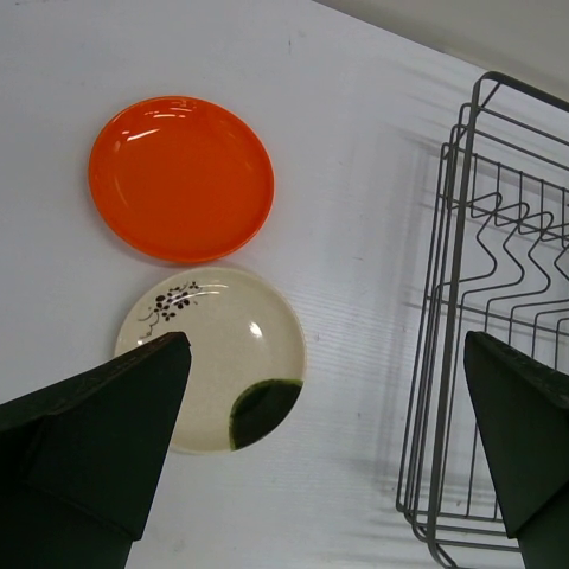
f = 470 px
Would turning the camera left swing it away from or toward the orange plate at (x=180, y=177)?

toward

If I add a logo on one half, which half keeps it off the orange plate at (x=180, y=177), right or left?

right

